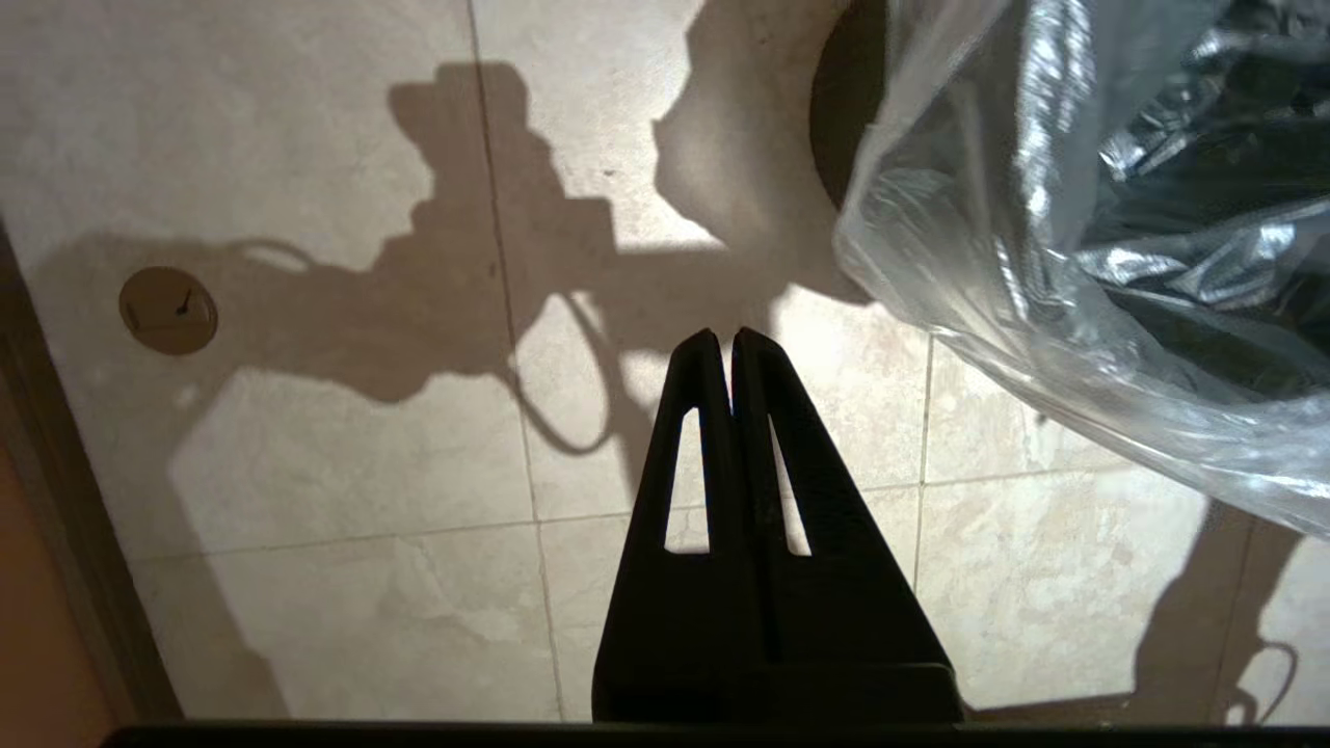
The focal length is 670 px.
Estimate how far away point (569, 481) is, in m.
0.508
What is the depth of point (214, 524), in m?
0.493
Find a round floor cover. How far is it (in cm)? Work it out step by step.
Position in the image: (167, 310)
Opposite edges: (143, 269), (193, 352)
Span in the image = √((193 − 143)² + (352 − 269)²) = 97 px
Real span ≈ 6.0 cm
Distance = focal length × real span / span in the image = 670 × 6.0 / 97 = 41.4 cm
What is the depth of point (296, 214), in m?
0.436
